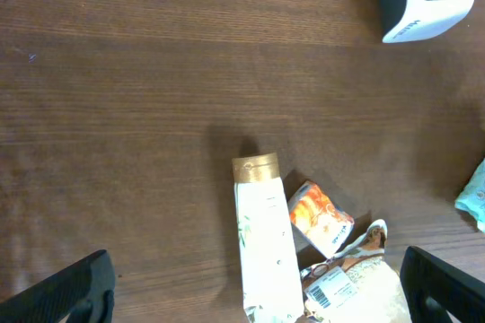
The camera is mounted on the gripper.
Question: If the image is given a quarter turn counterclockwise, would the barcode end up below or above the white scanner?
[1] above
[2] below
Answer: 2

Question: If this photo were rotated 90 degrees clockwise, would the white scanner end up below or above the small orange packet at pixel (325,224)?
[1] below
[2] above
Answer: 1

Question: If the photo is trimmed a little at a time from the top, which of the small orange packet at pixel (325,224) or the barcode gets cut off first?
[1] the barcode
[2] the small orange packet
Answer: 2

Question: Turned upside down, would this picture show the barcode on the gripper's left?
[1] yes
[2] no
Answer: 1

